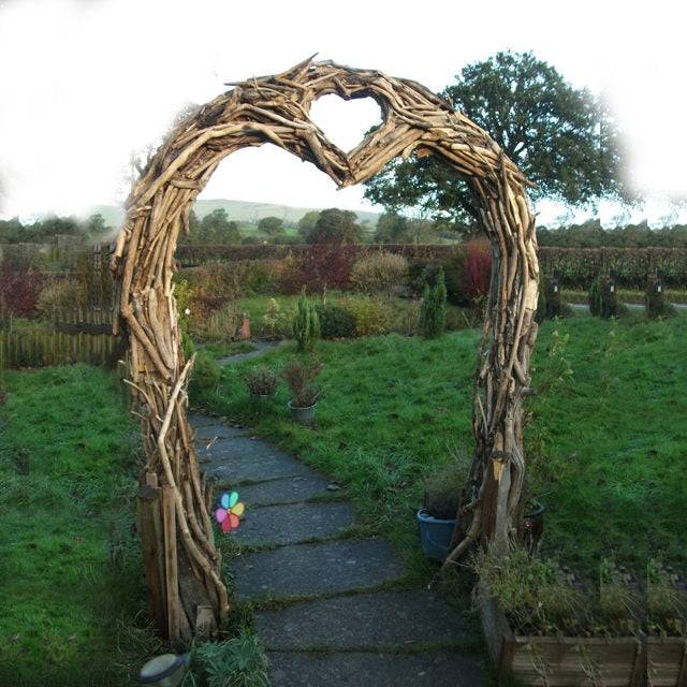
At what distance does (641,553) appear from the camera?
14.5 ft

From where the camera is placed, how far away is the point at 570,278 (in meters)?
22.3

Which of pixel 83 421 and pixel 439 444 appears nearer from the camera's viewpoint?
pixel 439 444

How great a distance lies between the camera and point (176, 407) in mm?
3322

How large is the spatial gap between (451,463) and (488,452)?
140 centimetres

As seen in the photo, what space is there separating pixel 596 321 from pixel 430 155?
368 inches

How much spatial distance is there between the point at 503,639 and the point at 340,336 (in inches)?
409

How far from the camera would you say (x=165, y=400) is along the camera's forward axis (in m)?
3.28

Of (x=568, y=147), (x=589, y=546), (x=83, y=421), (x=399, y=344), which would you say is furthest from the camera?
(x=568, y=147)

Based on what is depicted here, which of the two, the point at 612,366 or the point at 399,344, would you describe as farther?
the point at 399,344

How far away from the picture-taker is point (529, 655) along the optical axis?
316 centimetres

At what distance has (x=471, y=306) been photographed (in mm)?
16000

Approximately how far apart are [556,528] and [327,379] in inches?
205

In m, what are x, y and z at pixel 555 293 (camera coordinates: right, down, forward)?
(3.98, -0.94, 13.38)

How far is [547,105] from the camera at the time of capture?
1157 inches

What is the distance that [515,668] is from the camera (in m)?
3.18

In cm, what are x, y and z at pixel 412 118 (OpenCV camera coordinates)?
(33, -109, 345)

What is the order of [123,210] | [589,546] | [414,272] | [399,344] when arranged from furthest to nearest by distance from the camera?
[414,272] → [399,344] → [589,546] → [123,210]

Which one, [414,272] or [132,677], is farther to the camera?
[414,272]

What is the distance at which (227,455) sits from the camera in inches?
272

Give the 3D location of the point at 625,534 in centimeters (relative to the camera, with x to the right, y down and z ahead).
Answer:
(185, 125, 468)

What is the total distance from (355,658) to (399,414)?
13.0 ft

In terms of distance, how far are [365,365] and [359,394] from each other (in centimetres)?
157
